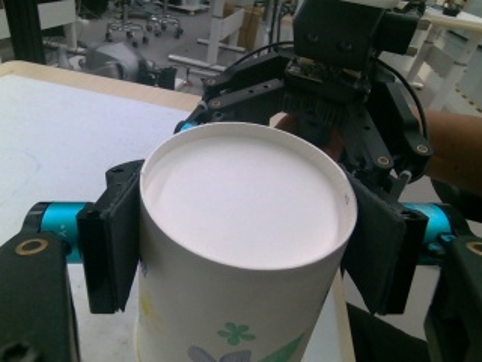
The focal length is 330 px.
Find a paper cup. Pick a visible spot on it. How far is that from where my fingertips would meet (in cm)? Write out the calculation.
Where the fingertips would meet: pixel (234, 202), depth: about 11.4 cm
Paper cup: pixel (249, 210), depth: about 8.7 cm
Forward = object depth - fingertip depth = 8.7 - 11.4 = -2.7 cm
Right of the fingertips: about 0.2 cm
Down from the fingertips: about 0.0 cm
Distance = sqrt(forward^2 + right^2 + down^2) = sqrt((-2.7)^2 + 0.2^2 + 0.0^2) = 2.7 cm
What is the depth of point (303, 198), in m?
0.091
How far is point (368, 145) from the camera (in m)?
0.162
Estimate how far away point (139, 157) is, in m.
0.387
